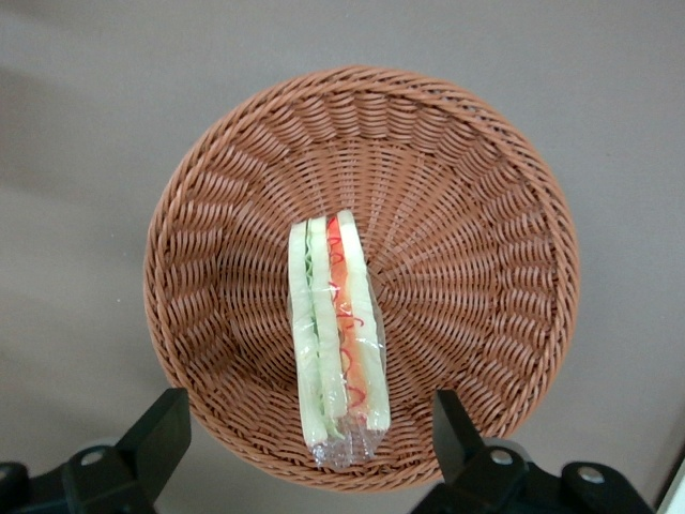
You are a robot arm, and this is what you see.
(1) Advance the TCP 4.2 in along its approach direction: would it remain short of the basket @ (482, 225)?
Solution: yes
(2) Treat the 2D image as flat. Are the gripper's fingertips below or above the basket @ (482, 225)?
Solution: below
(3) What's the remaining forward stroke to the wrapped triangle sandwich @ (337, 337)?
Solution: 7.8 cm
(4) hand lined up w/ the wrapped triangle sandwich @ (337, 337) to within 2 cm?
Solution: yes
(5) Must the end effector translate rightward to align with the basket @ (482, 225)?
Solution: yes
